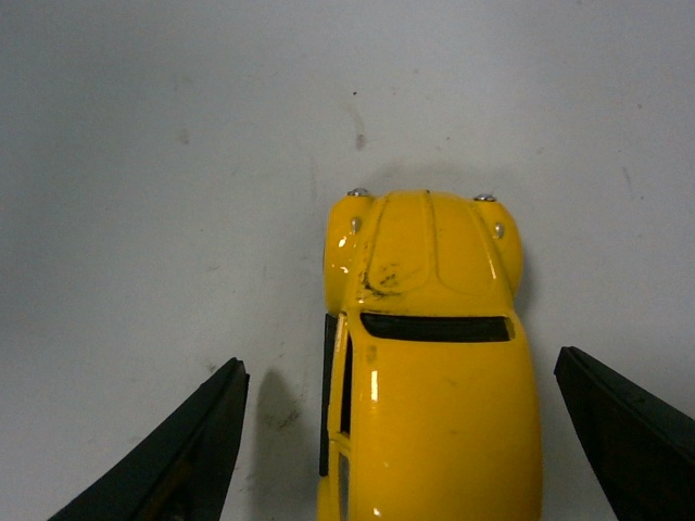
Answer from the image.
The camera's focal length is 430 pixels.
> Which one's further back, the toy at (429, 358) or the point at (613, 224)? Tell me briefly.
That would be the point at (613, 224).
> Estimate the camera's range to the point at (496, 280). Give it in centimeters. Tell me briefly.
Roughly 9.6 cm.
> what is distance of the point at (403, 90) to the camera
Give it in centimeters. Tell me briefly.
Depth: 14.5 cm.
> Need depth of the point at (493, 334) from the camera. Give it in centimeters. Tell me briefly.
About 8.6 cm.
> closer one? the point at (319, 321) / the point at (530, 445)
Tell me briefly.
Closer: the point at (530, 445)
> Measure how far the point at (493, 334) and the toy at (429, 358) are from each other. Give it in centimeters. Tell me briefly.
Best guess: 1.5 cm.
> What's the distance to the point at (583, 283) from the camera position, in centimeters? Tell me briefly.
The depth is 13.0 cm.
